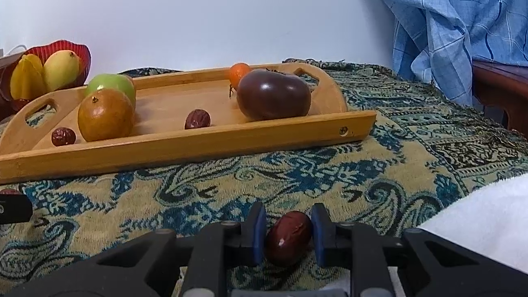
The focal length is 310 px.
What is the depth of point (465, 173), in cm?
22.0
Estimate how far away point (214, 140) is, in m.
0.230
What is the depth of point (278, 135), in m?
0.243
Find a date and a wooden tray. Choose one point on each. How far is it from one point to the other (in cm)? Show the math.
Date: pixel (286, 241), depth ≈ 12.1 cm
Wooden tray: pixel (160, 145), depth ≈ 21.9 cm
Offset across the image ≈ 10.4 cm
Depth offset = 21.9 - 12.1 = 9.8 cm
Distance = √(offset across the image² + depth offset²) = √(10.4² + 9.8²) = 14.3 cm
